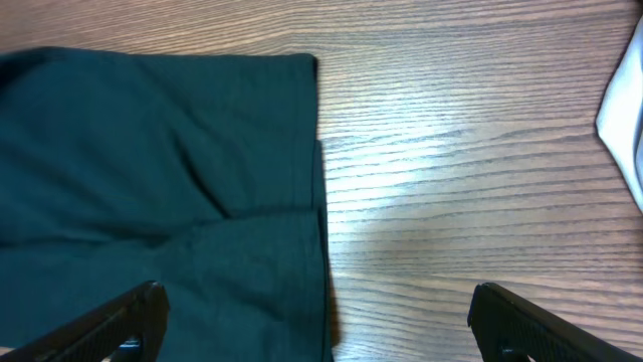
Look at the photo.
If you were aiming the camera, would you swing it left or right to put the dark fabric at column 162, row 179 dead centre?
left

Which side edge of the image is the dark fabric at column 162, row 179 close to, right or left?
left

